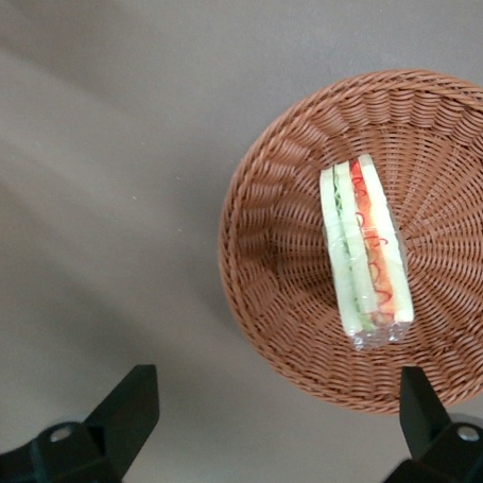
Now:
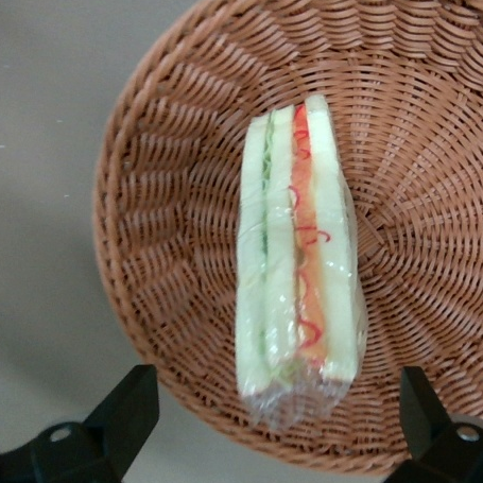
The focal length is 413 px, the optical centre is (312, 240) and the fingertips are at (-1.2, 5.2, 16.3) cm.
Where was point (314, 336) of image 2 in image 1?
[387, 298]
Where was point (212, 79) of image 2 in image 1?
[296, 147]
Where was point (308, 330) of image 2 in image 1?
[382, 295]
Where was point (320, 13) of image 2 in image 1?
[366, 105]
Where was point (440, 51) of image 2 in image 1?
[440, 123]
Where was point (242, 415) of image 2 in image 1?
[319, 377]
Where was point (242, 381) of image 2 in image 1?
[347, 328]
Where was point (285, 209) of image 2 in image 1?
[356, 227]
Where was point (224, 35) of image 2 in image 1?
[308, 122]
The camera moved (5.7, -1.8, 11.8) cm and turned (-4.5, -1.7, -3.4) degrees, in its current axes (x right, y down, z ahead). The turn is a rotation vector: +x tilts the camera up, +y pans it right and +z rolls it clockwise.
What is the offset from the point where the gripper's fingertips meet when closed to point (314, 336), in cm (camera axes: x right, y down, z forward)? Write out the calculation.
Match in image 1: (387, 298)
Lens distortion: small
Corrected for the turn = (387, 298) rotated by (4.5, 1.7, 3.4) degrees = (396, 270)
Parallax in x = 396 − 314 = 82 px
Pixels from centre = 396 − 312 = 84 px
Depth = (focal length × move right − pixels from centre × move ahead) / parallax = (413 × 5.7 − 84 × 11.8) / 82 = (2354.1 − 991.2) / 82 = 1362.9 / 82 = 16.6 cm
Right of the camera = (x − centre x) × depth / focal length = (314 − 312) × 16.6 / 413 = 0.1 cm
Down from the camera = (y − centre y) × depth / focal length = (336 − 240) × 16.6 / 413 = 3.9 cm
Offset = (right, down, depth) − fingertips = (0.1, 3.9, 16.6) − (-1.2, 5.2, 16.3) = (1.3, -1.3, 0.3) cm
Between the fingers? maybe
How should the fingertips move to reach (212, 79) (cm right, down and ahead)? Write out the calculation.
Match in image 1: (296, 147)
Lens distortion: small
Corrected for the turn = (296, 147) rotated by (4.5, 1.7, 3.4) degrees = (315, 112)
Parallax in x = 315 − 212 = 103 px
Pixels from centre = 315 − 312 = 3 px
Depth = (focal length × move right − pixels from centre × move ahead) / parallax = (413 × 5.7 − 3 × 11.8) / 103 = (2354.1 − 35.4) / 103 = 2318.7 / 103 = 22.5 cm
Right of the camera = (x − centre x) × depth / focal length = (212 − 312) × 22.5 / 413 = -5.4 cm
Down from the camera = (y − centre y) × depth / focal length = (79 − 240) × 22.5 / 413 = -8.8 cm
Offset = (right, down, depth) − fingertips = (-5.4, -8.8, 22.5) − (-1.2, 5.2, 16.3) = (-4.2, -14.0, 6.2) cm
Between the fingers? no
